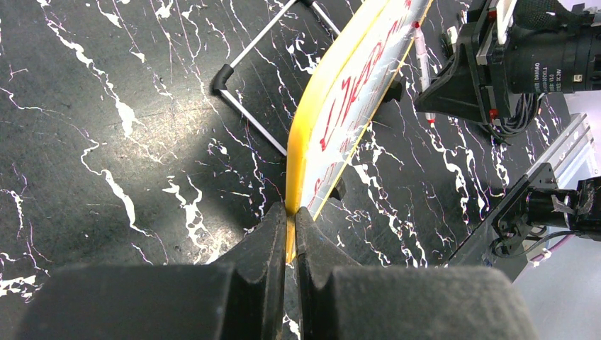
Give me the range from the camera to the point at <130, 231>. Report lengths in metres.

0.248

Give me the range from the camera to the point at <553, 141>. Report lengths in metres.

0.583

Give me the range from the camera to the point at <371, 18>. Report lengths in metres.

0.092

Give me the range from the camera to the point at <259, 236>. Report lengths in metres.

0.099

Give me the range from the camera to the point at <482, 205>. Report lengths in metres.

0.472

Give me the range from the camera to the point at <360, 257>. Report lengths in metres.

0.357

